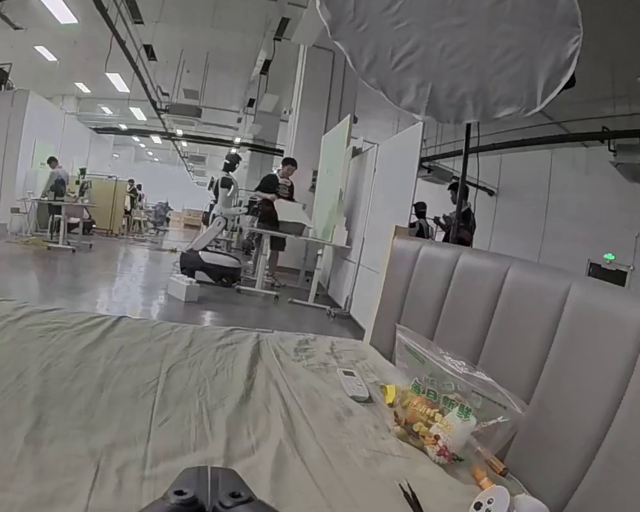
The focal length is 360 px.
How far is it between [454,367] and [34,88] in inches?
329.17

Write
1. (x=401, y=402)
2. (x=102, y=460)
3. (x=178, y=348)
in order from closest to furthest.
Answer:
(x=102, y=460) < (x=401, y=402) < (x=178, y=348)

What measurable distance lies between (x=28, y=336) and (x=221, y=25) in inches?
281.31

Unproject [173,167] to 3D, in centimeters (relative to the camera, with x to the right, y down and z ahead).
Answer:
(-272.2, -179.1, 649.4)

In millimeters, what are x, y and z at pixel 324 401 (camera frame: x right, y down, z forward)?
(18, 276, 664)

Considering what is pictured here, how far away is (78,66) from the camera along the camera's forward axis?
5626 millimetres

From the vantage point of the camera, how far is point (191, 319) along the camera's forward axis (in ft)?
8.391

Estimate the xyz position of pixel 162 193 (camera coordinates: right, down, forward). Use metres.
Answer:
(-2.900, -1.262, 6.358)

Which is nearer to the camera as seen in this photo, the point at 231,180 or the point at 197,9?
the point at 231,180

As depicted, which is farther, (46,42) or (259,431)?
(46,42)

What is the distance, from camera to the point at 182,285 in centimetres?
298.3

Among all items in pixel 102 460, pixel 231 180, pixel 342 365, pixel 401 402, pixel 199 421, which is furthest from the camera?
pixel 231 180

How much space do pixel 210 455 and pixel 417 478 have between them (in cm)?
31.1

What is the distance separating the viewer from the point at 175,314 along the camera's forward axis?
258.4 centimetres

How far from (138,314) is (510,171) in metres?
7.812

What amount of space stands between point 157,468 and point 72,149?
7578mm

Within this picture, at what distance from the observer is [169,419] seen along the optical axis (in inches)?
18.36

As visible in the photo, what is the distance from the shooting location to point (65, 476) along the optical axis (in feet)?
0.912

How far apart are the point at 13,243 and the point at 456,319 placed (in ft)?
19.601

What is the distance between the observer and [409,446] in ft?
1.847

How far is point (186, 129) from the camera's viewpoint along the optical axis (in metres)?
6.856

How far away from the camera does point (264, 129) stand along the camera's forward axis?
7124 mm

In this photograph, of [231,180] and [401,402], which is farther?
[231,180]
